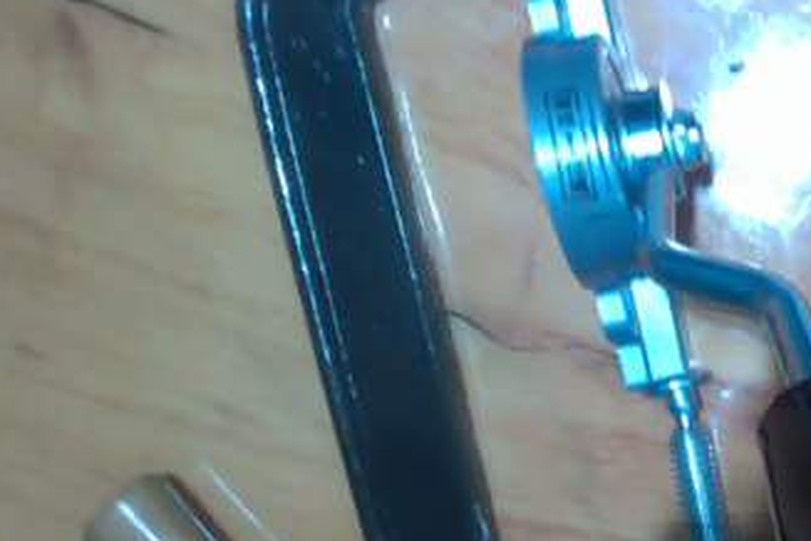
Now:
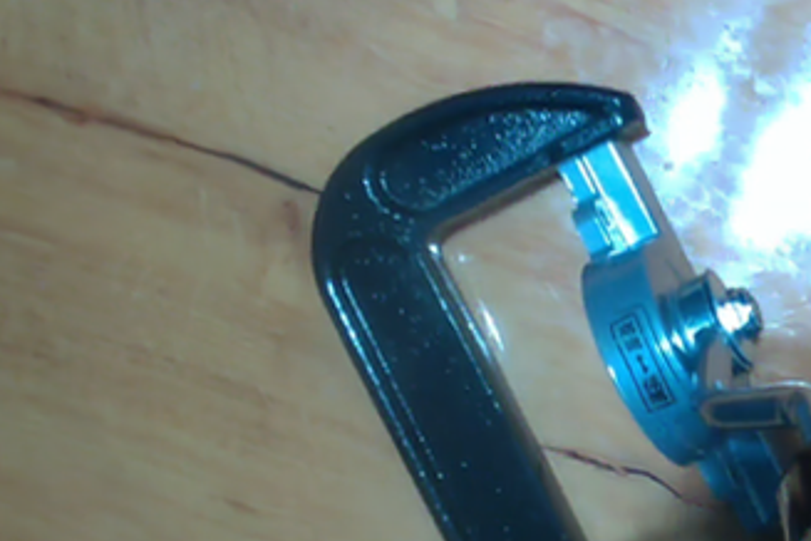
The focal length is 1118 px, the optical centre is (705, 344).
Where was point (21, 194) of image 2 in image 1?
out of view
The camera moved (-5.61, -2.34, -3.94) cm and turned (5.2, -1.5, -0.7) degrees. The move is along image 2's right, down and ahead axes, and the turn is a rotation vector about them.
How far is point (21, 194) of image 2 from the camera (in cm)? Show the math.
Same point in image 1: out of view, so can't triangulate
Depth by eye ~ 44.6 cm
